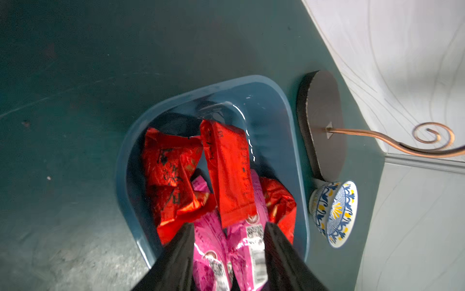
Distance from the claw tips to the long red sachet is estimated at 5.9 centimetres.
